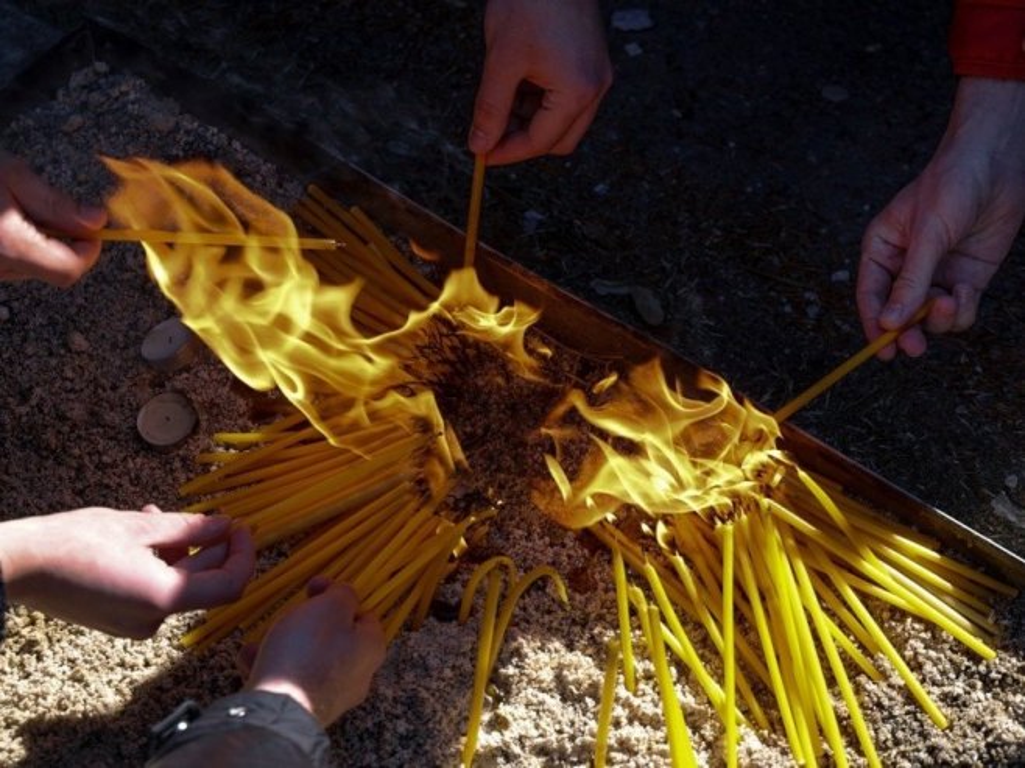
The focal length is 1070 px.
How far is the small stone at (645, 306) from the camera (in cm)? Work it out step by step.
Edges: (640, 286), (656, 326)
Physical span ≈ 3.5 cm
Apparent span = √((656 − 640)² + (326 − 286)²) = 43 px
Depth = focal length × physical span ÷ apparent span = 1070 × 3.5 ÷ 43 = 87.1 cm
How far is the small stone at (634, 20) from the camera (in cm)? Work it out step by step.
Edges: (610, 22), (652, 20)
Physical span ≈ 4.1 cm
Apparent span = √((652 − 610)² + (22 − 20)²) = 42 px
Depth = focal length × physical span ÷ apparent span = 1070 × 4.1 ÷ 42 = 104.5 cm
